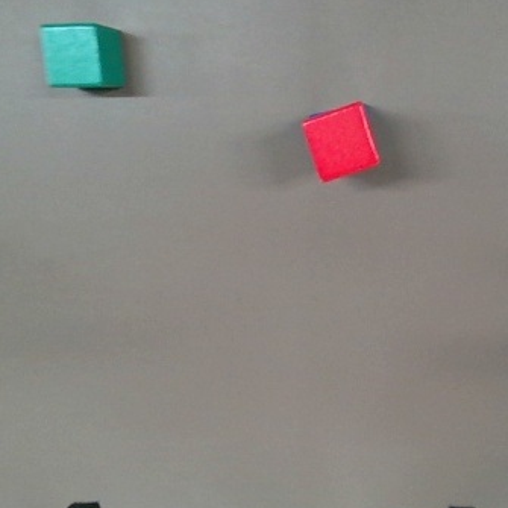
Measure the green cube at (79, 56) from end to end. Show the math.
Real span ≈ 6.8 cm
Edges: (41, 56), (123, 56)
Span in the image = 123 - 41 = 82 px
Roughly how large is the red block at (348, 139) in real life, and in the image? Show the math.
Real span ≈ 5.4 cm
Edges: (309, 152), (372, 132)
Span in the image = √((372 - 309)² + (152 - 132)²) = 66 px
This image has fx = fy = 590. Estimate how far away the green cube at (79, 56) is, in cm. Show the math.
Distance from the camera = focal length · real span / span in the image = 590 · 6.8 / 82 = 48.9 cm
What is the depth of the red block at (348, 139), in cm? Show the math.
Distance from the camera = focal length · real span / span in the image = 590 · 5.4 / 66 = 48.3 cm
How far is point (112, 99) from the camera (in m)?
0.553
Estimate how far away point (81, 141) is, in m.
0.569
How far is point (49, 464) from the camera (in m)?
0.696
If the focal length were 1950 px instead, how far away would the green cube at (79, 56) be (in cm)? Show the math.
Distance from the camera = focal length · real span / span in the image = 1950 · 6.8 / 82 = 161.7 cm
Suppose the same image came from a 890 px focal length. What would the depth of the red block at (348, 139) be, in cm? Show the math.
Distance from the camera = focal length · real span / span in the image = 890 · 5.4 / 66 = 72.8 cm
